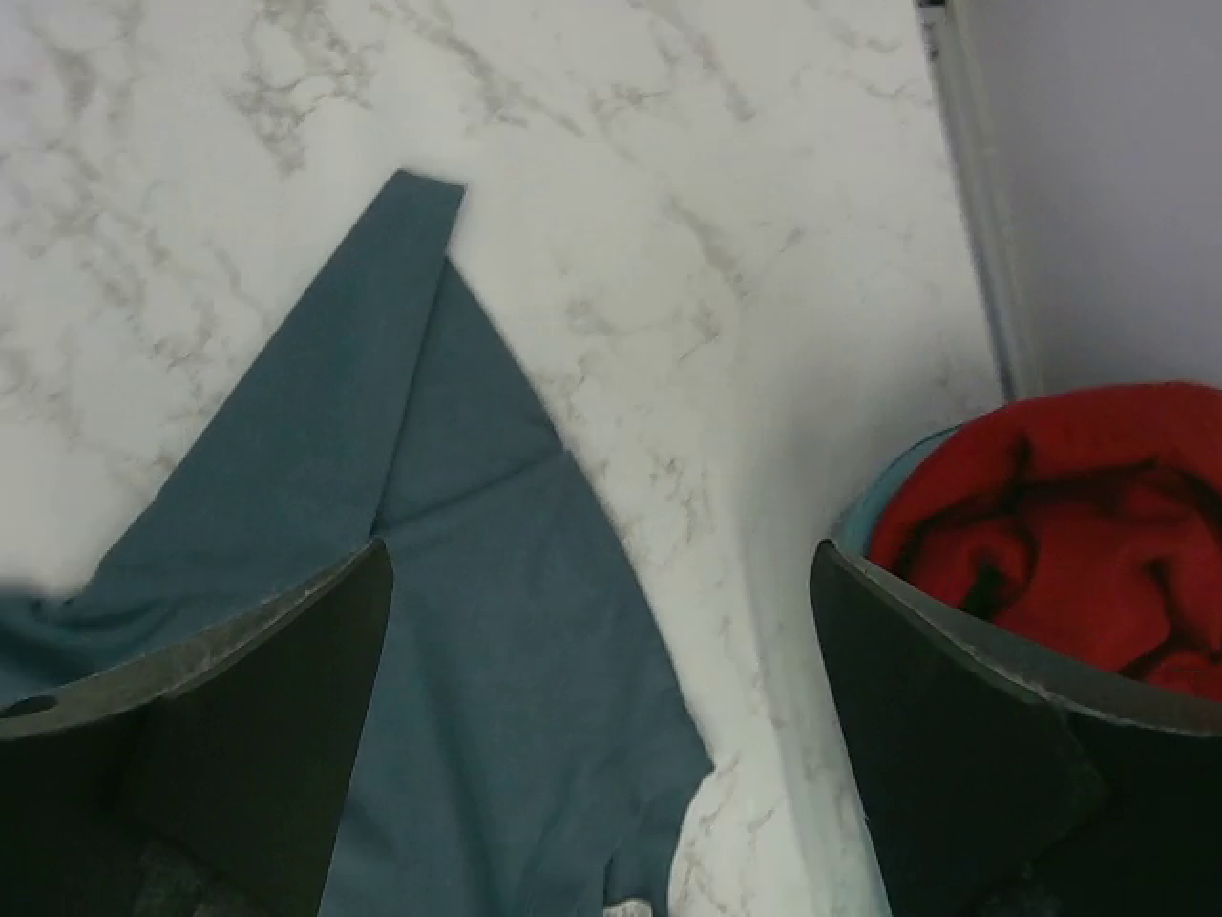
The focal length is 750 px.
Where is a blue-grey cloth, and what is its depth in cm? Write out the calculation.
Location: (531, 763)
Edge pixels: (209, 426), (671, 858)
Apparent span = √((671 - 209)² + (858 - 426)²) = 633 px
Physical span ≈ 30.0 cm
Depth = focal length · physical span / apparent span = 750 · 30.0 / 633 = 35.5 cm
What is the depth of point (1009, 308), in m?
0.463
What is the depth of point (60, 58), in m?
0.324
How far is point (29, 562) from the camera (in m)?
0.309
